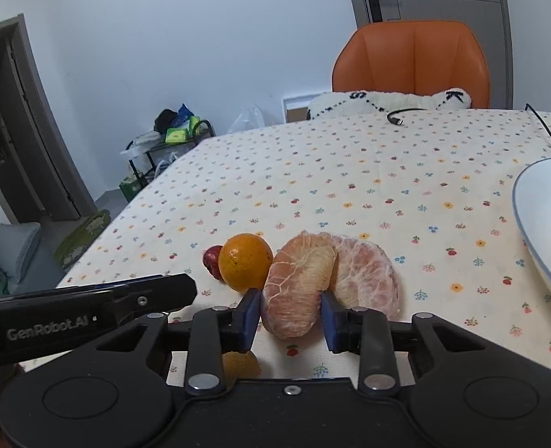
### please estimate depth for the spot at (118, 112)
About 1.980 metres from the camera.

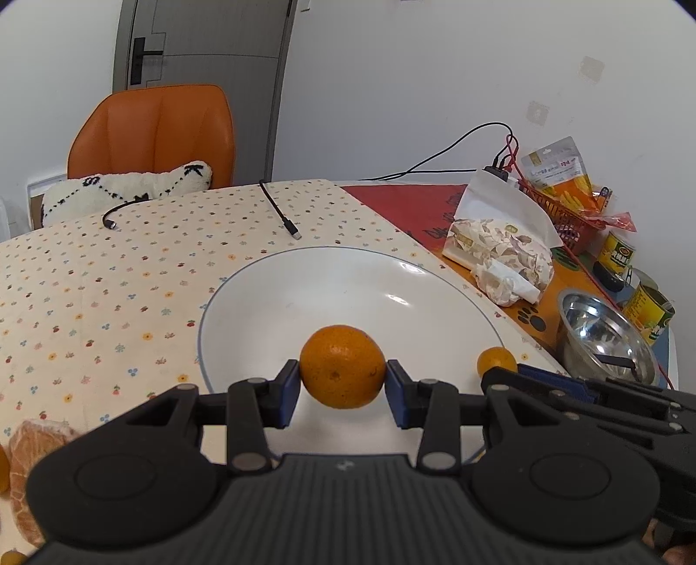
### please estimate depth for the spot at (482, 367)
About 0.172 metres from the camera.

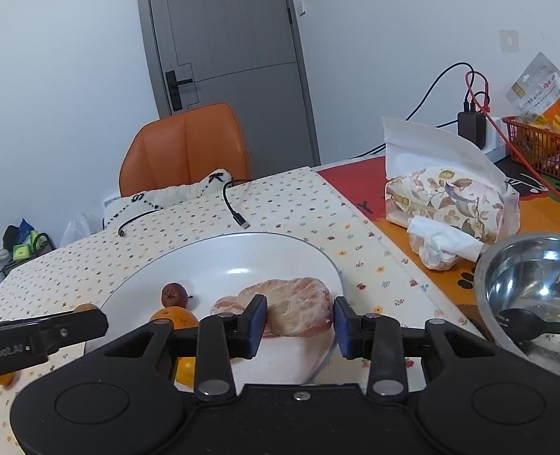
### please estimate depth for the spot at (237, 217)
About 0.397 metres from the camera.

